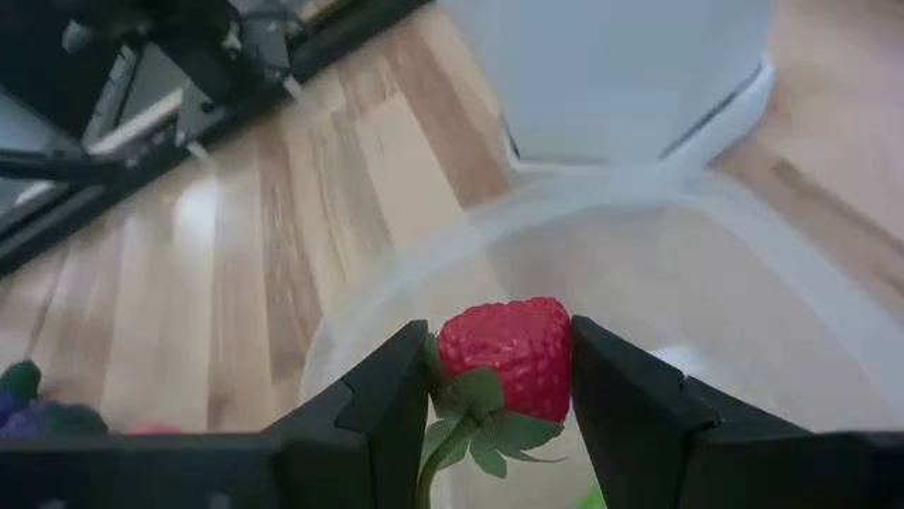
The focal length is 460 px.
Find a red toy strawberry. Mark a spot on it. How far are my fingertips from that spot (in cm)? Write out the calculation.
Where the fingertips would meet: pixel (498, 336), depth: about 10.9 cm
Red toy strawberry: pixel (500, 348), depth: about 9.0 cm
Ahead = object depth - fingertip depth = 9.0 - 10.9 = -1.9 cm
Right of the fingertips: about -0.1 cm
Down from the fingertips: about -0.1 cm
Total distance = sqrt(ahead^2 + right^2 + down^2) = sqrt((-1.9)^2 + (-0.1)^2 + (-0.1)^2) = 1.9 cm
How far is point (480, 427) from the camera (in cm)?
9.3
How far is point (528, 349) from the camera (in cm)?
9.1
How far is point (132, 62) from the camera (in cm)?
372.6
